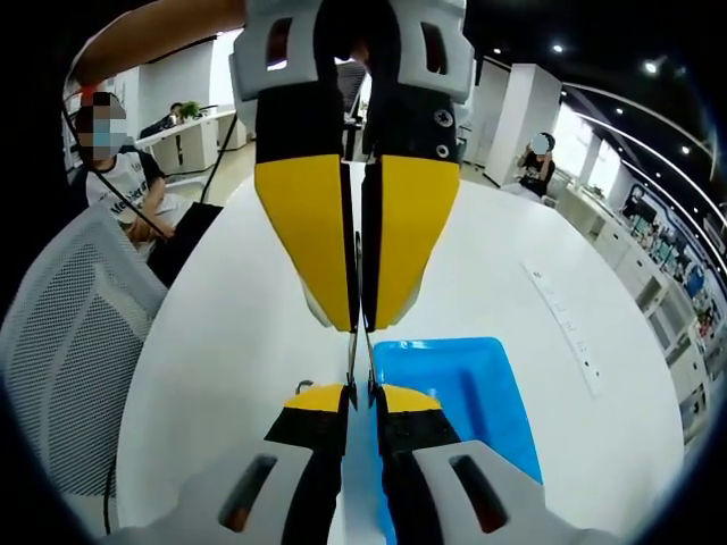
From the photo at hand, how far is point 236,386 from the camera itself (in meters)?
0.179

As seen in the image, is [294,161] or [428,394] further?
[428,394]

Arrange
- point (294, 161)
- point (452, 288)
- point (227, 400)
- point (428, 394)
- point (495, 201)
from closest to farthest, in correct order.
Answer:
1. point (294, 161)
2. point (227, 400)
3. point (428, 394)
4. point (452, 288)
5. point (495, 201)

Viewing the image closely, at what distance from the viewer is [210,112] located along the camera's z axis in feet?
9.018

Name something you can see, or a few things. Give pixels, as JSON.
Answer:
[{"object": "thin steel tweezers", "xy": [354, 341]}]

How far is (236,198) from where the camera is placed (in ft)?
1.421

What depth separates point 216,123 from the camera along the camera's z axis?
94.74 inches

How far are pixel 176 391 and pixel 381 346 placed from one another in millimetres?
200

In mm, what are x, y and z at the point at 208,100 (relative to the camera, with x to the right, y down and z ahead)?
(-2948, -3322, 2826)

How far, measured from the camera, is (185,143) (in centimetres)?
220.7

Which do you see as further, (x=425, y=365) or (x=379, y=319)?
(x=425, y=365)

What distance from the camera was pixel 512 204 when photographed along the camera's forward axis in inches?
26.20

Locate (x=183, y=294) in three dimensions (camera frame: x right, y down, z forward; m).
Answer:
(-0.229, 0.022, 0.238)

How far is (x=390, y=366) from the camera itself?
0.636 feet

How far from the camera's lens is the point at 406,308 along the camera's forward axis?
0.071 metres

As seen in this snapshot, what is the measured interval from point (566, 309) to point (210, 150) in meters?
3.830

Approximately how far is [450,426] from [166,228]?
0.884 metres

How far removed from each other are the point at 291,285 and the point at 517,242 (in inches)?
18.83
